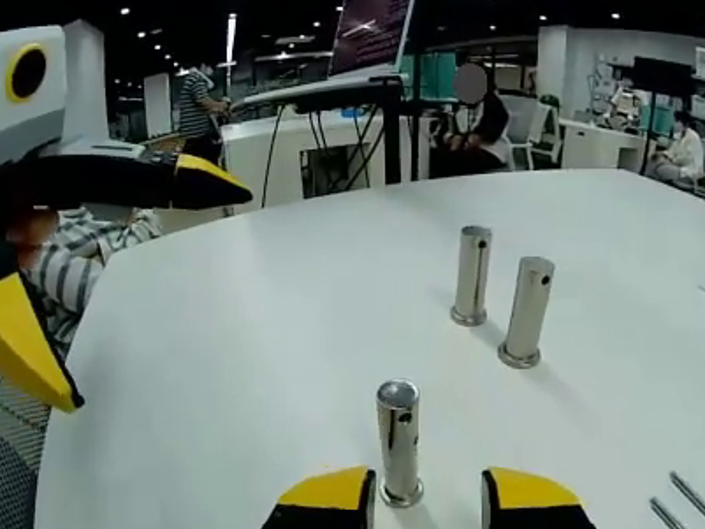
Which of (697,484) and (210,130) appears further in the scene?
(210,130)

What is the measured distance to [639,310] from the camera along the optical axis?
0.232m

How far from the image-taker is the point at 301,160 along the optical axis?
188.9 centimetres

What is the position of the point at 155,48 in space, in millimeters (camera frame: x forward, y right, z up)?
(4512, -3187, 3425)

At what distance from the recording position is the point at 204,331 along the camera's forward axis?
25.7cm

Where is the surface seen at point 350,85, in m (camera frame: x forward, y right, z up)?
(0.518, -0.011, 0.271)

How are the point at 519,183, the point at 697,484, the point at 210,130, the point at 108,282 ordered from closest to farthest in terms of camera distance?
1. the point at 697,484
2. the point at 108,282
3. the point at 519,183
4. the point at 210,130

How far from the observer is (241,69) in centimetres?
386.0

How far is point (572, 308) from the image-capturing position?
0.804 ft

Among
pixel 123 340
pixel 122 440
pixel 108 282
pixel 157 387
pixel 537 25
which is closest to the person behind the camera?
pixel 122 440

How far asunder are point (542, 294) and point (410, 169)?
191.6 cm

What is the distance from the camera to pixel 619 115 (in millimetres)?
3225

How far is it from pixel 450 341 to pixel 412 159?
1752mm

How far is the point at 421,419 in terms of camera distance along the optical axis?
171 millimetres

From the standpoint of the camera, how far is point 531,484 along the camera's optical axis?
8.0cm

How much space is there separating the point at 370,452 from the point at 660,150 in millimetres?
4267

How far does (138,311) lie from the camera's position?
0.957 ft

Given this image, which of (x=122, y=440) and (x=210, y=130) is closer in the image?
(x=122, y=440)

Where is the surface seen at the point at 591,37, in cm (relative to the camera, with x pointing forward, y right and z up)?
(418.3, 351.9, 377.6)

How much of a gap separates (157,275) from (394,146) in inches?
22.61

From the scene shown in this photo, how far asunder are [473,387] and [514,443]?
43mm

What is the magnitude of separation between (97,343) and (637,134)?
443.3cm
